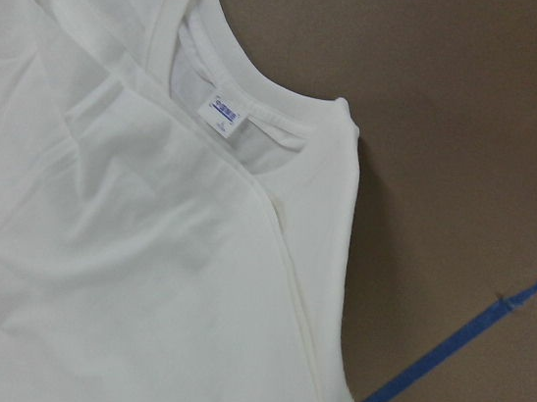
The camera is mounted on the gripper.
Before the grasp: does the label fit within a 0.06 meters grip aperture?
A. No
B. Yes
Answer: B. Yes
